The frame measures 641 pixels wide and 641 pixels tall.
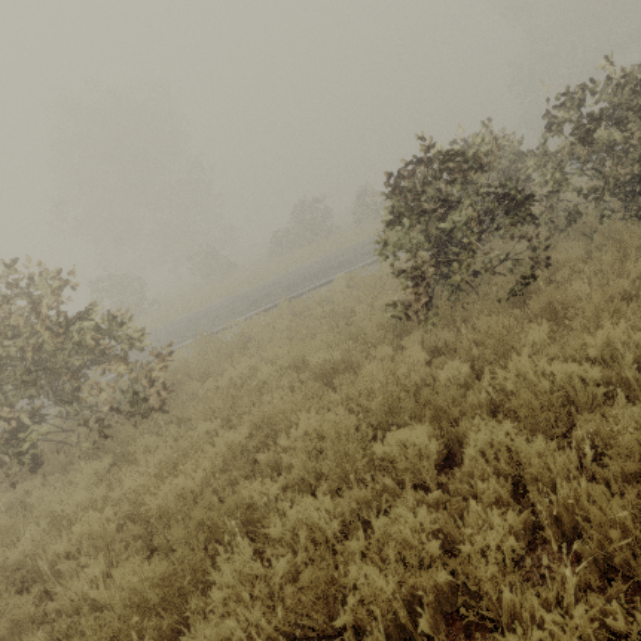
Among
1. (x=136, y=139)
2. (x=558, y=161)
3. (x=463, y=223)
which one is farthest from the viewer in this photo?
(x=136, y=139)

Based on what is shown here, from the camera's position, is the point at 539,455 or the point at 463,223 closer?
the point at 539,455

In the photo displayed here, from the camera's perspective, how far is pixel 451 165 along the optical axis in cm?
666

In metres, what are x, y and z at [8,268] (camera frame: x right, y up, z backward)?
(-5.16, 0.92, -8.31)

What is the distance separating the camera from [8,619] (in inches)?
187

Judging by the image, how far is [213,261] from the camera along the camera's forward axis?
113ft

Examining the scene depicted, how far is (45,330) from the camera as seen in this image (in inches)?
320

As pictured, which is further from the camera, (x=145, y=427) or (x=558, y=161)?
(x=558, y=161)

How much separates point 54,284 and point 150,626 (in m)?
6.70

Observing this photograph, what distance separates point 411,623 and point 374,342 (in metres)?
5.21

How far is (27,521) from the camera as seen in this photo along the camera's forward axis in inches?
256

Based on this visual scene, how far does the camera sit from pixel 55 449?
9.71m

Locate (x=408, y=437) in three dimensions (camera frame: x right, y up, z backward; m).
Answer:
(0.85, -1.09, -4.58)

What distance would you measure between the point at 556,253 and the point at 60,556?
836 centimetres

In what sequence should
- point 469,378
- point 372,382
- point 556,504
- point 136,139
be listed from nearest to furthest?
point 556,504 → point 469,378 → point 372,382 → point 136,139

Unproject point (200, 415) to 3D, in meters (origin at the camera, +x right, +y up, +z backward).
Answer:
(-1.79, -1.40, -7.54)

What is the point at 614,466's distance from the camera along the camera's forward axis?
357cm

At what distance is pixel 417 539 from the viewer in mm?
3487

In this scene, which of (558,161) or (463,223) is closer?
(463,223)
